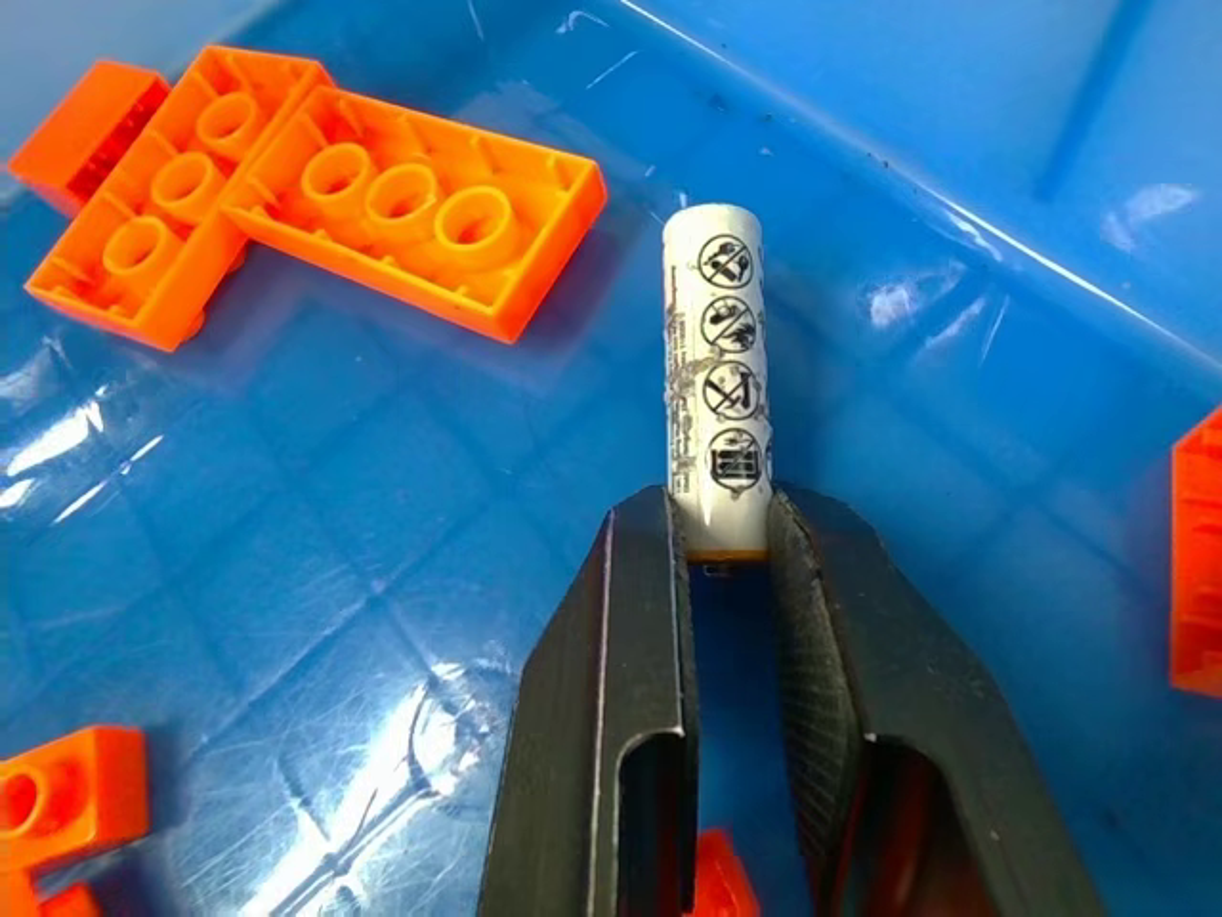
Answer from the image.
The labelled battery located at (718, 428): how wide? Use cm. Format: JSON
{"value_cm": 1.3}
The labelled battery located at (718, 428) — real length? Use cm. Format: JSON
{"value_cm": 4.9}
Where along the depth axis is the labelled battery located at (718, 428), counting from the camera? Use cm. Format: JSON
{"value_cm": 9.6}
